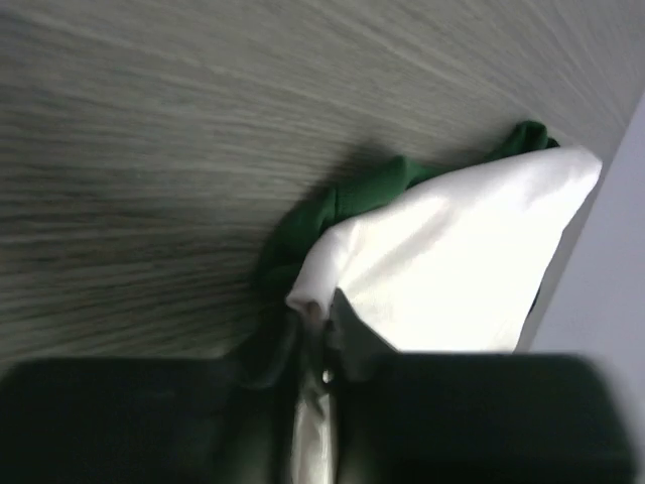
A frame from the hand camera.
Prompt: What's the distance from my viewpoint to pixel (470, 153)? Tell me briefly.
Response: Maybe 21.8 cm.

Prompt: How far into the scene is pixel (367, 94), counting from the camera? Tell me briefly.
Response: It's roughly 14.0 cm from the lens.

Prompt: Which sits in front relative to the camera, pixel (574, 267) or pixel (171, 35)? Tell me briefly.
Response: Closer: pixel (171, 35)

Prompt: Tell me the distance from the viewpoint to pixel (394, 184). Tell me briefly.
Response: Estimated at 14.9 cm.

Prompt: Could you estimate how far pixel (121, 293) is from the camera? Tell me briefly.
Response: It's about 10.1 cm away.

